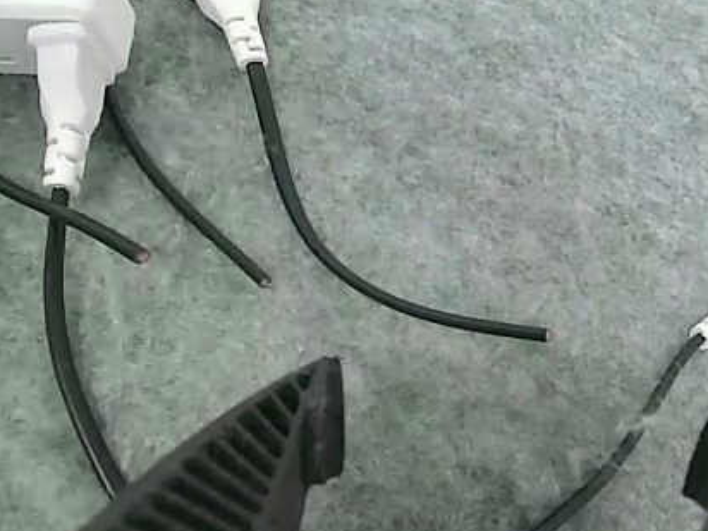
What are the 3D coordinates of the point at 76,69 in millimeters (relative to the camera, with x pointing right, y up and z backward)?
(-65, 46, -187)

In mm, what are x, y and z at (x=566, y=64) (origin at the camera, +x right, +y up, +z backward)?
(72, 69, -259)

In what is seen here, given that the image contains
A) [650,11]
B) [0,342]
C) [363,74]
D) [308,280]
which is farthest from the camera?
[650,11]

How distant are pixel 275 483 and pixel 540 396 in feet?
0.375

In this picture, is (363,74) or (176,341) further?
(363,74)

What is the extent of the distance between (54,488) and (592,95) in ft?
0.642

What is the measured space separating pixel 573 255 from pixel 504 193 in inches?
1.07

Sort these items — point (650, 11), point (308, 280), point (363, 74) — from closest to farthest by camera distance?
point (308, 280), point (363, 74), point (650, 11)

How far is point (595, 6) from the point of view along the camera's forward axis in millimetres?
277

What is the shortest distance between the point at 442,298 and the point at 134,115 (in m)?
0.097

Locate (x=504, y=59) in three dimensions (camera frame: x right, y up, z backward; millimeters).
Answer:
(50, 69, -254)

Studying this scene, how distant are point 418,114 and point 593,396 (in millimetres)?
98

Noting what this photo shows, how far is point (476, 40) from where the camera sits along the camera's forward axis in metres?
0.255

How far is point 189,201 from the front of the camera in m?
0.205

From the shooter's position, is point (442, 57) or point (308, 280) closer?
point (308, 280)

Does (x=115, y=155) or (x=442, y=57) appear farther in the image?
(x=442, y=57)

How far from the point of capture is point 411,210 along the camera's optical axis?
0.714 feet

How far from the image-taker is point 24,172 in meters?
0.199

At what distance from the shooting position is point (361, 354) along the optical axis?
0.194 m

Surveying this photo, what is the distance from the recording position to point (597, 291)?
0.217 m

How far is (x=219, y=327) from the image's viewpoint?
0.624 feet

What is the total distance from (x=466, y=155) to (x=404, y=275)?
0.157 ft

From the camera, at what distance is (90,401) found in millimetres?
177
